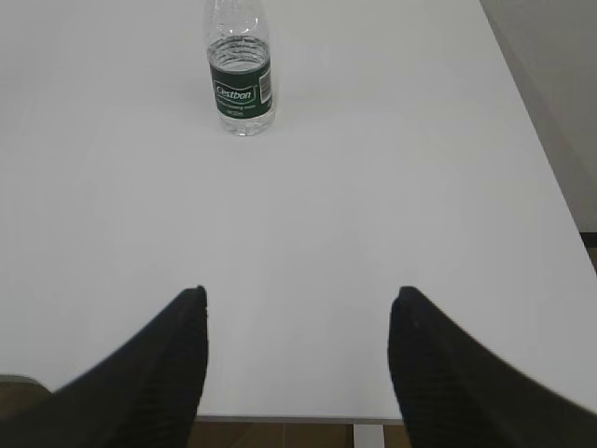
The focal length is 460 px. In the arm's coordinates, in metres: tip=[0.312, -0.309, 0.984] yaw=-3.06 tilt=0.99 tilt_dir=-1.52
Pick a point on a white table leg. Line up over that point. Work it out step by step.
White table leg: at (367, 434)
Going straight down, the gripper lands at: (277, 425)
Offset right in the image: about 0.063 m
Offset up in the image: about -0.006 m
Image right, in the arm's axes = (cos(yaw), sin(yaw)) = (cos(-3.06), sin(-3.06)) = (-0.997, -0.082)
Image up, in the arm's axes = (-sin(yaw), cos(yaw)) = (0.082, -0.997)
Move = offset right * image right + offset up * image up = 0.063 * (-0.997, -0.082) + (-0.006) * (0.082, -0.997) = (-0.063, 0.001) m
Goal = tip + move = (0.312, -0.309) + (-0.063, 0.001) = (0.249, -0.308) m
Distance to move = sqrt((-0.063)^2 + 0.001^2) = 0.063 m
Lined up before the move (within 0.02 m)? 0.063 >= 0.02, so no
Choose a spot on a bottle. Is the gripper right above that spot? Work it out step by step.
Bottle: at (237, 32)
Going straight down, the gripper lands at: (277, 425)
Offset right in the image: about -0.038 m
Offset up in the image: about 0.304 m
Image right, in the arm's axes = (cos(yaw), sin(yaw)) = (cos(-3.06), sin(-3.06)) = (-0.997, -0.082)
Image up, in the arm's axes = (-sin(yaw), cos(yaw)) = (0.082, -0.997)
Move = offset right * image right + offset up * image up = -0.038 * (-0.997, -0.082) + 0.304 * (0.082, -0.997) = (0.063, -0.300) m
Goal = tip + move = (0.312, -0.309) + (0.063, -0.300) = (0.375, -0.609) m
Distance to move = sqrt(0.063^2 + (-0.300)^2) = 0.307 m
Lined up (within 0.02 m)? 0.307 >= 0.02, so no
